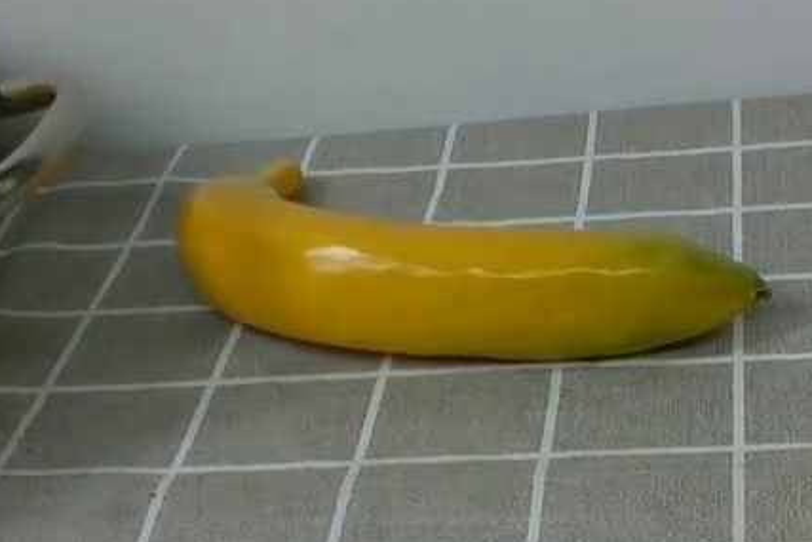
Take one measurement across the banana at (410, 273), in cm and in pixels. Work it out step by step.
Actual size ~ 16.3 cm
Opposite edges: (180, 230), (710, 331)
Size in pixels = sqrt((710 - 180)**2 + (331 - 230)**2) = 540 px
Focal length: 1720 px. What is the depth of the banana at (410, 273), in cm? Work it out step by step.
Depth = focal length * actual size / size in pixels = 1720 * 16.3 / 540 = 51.9 cm
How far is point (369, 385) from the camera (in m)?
0.48
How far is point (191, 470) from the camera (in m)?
0.45
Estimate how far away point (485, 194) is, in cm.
56.8
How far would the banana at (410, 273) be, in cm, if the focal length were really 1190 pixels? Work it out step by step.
Depth = focal length * actual size / size in pixels = 1190 * 16.3 / 540 = 35.9 cm
